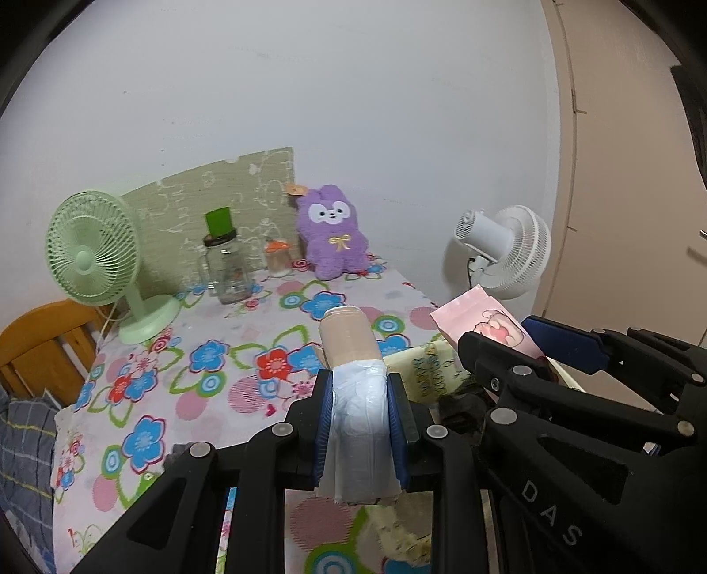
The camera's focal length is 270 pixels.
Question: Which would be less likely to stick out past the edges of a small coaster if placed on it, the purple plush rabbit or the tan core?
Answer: the tan core

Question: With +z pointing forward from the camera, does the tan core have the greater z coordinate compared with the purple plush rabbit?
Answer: no

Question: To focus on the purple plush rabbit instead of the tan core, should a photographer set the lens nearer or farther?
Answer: farther

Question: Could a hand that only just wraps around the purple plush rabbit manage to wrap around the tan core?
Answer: yes

